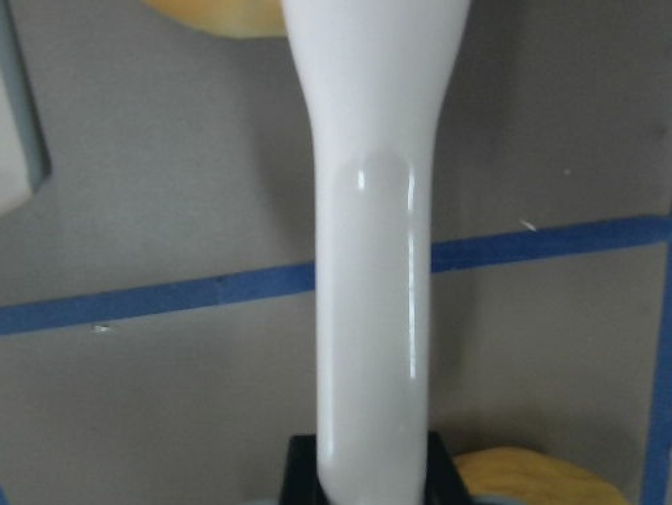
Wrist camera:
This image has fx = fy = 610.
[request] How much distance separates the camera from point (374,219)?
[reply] 119 millimeters
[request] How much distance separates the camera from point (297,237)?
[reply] 180 millimeters
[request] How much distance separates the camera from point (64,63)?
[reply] 156 millimeters
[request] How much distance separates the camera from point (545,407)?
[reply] 211 millimeters
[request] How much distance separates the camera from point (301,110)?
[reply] 165 millimeters
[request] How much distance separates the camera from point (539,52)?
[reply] 163 millimeters
